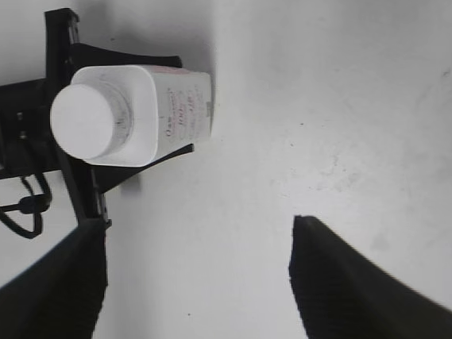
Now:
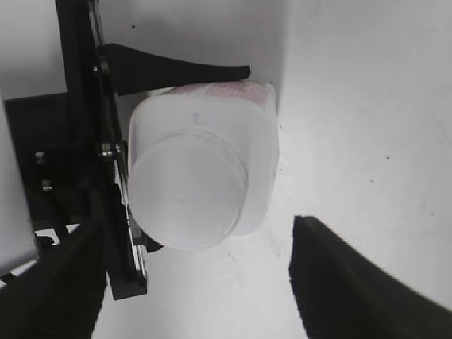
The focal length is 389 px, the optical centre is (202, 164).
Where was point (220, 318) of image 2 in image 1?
[185, 279]
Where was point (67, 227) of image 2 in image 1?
[44, 174]
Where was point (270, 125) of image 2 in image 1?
[153, 81]
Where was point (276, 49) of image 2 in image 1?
[209, 49]
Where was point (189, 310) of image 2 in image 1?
[161, 272]
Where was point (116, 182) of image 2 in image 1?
hidden
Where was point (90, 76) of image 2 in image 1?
[62, 66]
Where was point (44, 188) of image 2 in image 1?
[21, 137]
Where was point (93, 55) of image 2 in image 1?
[67, 53]
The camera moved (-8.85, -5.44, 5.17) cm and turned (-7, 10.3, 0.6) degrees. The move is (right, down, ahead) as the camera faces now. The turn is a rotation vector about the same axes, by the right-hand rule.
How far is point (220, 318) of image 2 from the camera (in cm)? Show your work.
Match in image 1: (185, 279)
Lens distortion: small
With the camera's turn undone = (185, 279) rotated by (7, -10.3, -0.6) degrees = (116, 231)
Disparity in x = 116 - 220 = -104 px
Pixels from centre = 116 - 202 = -86 px
Depth = (focal length * move right - pixels from centre * move ahead) / disparity = (389 * (-8.85) - (-86) * 5.17) / (-104) = (-3442.65 - (-444.62)) / (-104) = -2998.03 / (-104) = 28.8 cm
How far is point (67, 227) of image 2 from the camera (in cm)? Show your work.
Match in image 1: (44, 174)
Lens distortion: small
With the camera's turn undone = (44, 174) rotated by (7, -10.3, -0.6) degrees = (-46, 127)
Disparity in x = -46 - 67 = -113 px
Pixels from centre = -46 - 202 = -248 px
Depth = (focal length * move right - pixels from centre * move ahead) / disparity = (389 * (-8.85) - (-248) * 5.17) / (-113) = (-3442.65 - (-1282.16)) / (-113) = -2160.49 / (-113) = 19.1 cm
